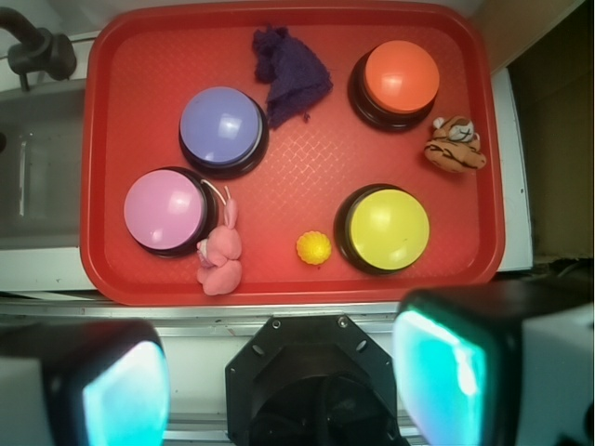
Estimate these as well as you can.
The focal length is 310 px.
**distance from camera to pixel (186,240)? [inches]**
About 10.3 in from the camera.

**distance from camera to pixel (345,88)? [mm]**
It's 301 mm away.

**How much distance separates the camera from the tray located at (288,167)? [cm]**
It's 29.7 cm away.

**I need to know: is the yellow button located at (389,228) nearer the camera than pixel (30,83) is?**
yes

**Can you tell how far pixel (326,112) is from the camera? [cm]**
Depth: 30.0 cm.

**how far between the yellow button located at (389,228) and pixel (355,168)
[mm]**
Somewhere around 72 mm.

